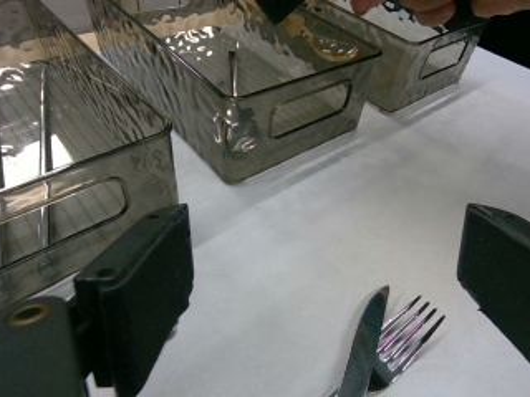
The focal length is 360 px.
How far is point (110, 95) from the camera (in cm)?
24.7
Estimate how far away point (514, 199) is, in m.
0.307
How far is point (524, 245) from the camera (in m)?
0.074
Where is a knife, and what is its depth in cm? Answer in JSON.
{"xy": [363, 358], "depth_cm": 19.2}
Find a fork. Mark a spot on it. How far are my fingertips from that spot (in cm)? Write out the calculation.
Where the fingertips would meet: at (328, 222), depth ~ 11.4 cm
Fork: at (399, 349), depth ~ 20.3 cm
Forward = object depth - fingertip depth = 20.3 - 11.4 = 8.9 cm
Right of the fingertips ~ 4.8 cm
Down from the fingertips ~ 7.8 cm
Straight-line distance = sqrt(forward**2 + right**2 + down**2) = sqrt(8.9**2 + 4.8**2 + 7.8**2) = 12.8 cm
